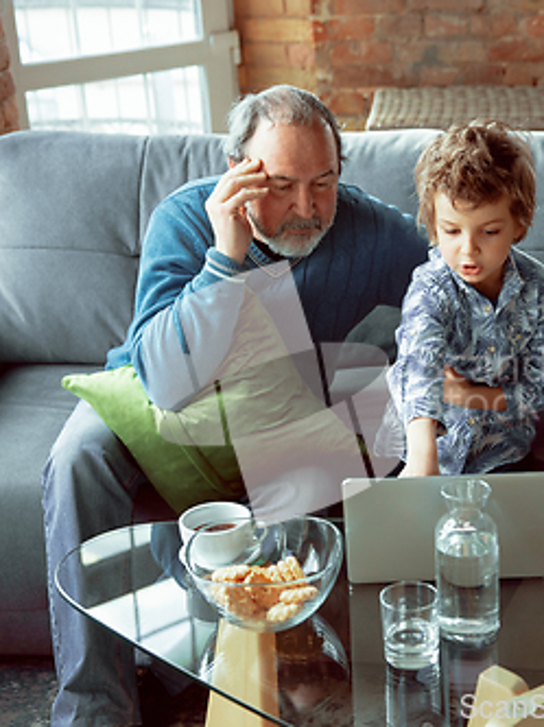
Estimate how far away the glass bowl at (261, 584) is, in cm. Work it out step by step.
Edges: (180, 557), (343, 557)
Real size ≈ 20.1 cm
Size in pixels = 343 - 180 = 163 px
Focal length ≈ 990 px
Depth = focal length × real size / size in pixels = 990 × 20.1 / 163 = 122.1 cm
